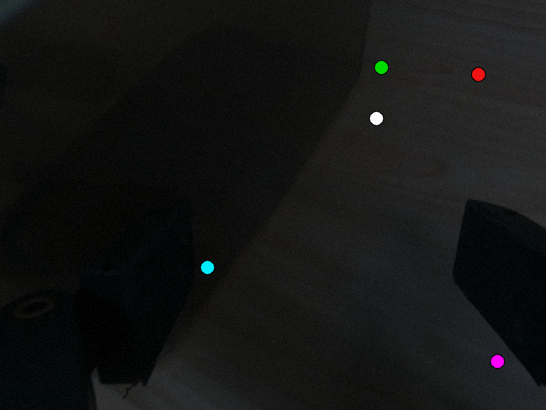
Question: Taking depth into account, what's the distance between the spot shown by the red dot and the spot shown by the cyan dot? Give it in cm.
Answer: 16.5

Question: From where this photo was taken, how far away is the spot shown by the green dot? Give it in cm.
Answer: 20.1

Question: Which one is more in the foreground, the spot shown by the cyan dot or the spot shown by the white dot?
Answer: spot shown by the cyan dot

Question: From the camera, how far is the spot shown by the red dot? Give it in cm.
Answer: 18.6

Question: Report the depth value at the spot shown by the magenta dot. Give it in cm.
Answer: 11.8

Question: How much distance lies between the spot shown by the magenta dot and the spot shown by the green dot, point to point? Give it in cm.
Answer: 15.2

